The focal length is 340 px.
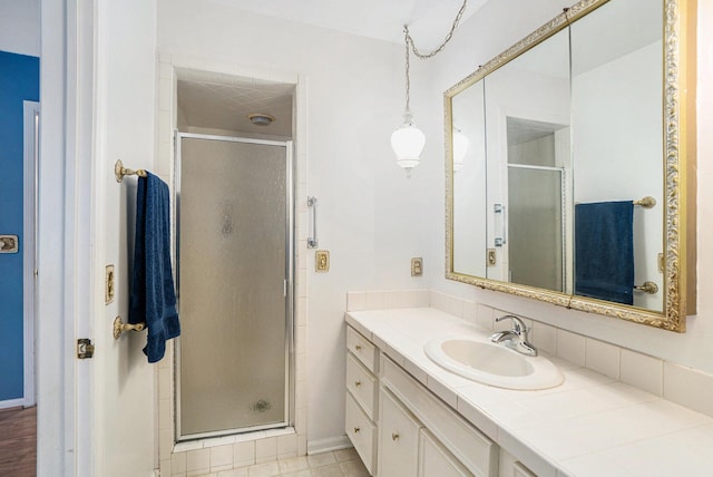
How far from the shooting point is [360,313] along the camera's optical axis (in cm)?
202

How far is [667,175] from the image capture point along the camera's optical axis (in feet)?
3.12

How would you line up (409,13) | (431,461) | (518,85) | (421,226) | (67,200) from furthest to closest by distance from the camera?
(421,226), (409,13), (518,85), (431,461), (67,200)

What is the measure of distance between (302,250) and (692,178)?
163cm

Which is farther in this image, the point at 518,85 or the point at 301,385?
the point at 301,385

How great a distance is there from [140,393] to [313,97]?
67.6 inches

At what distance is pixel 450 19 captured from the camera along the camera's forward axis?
188 centimetres

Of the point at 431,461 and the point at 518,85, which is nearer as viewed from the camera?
the point at 431,461

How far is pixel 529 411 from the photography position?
91cm

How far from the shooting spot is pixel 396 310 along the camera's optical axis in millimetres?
2105

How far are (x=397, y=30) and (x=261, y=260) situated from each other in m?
1.58

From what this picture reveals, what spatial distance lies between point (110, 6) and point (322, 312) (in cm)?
161

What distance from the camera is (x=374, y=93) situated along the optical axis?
6.88 feet

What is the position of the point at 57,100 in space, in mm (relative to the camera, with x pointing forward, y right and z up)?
(842, -738, 339)

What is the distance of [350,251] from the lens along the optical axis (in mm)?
2064

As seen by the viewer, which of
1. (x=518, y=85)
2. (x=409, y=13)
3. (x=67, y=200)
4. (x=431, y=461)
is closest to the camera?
(x=67, y=200)

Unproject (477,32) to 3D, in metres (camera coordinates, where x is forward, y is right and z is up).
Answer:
(1.79, 0.63, 1.08)

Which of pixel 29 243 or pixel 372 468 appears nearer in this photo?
pixel 372 468

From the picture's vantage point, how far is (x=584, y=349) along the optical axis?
1231 mm

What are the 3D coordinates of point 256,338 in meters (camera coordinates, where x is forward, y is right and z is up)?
(2.06, -0.60, -0.60)

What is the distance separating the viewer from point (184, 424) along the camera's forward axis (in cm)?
194

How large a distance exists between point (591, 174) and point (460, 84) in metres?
0.95

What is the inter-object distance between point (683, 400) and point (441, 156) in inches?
61.5
